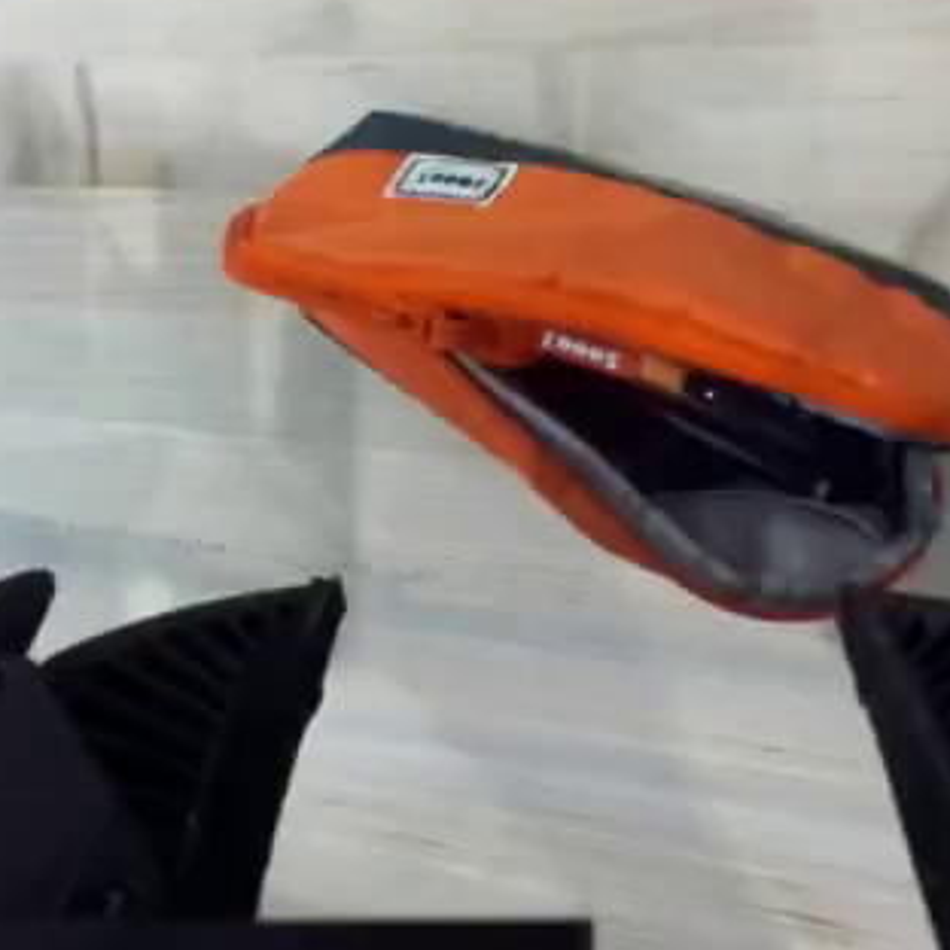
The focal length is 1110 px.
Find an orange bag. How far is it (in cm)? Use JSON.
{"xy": [604, 315], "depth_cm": 27.5}
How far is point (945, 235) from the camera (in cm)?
33.2
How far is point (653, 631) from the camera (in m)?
0.391
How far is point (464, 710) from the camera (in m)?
0.424
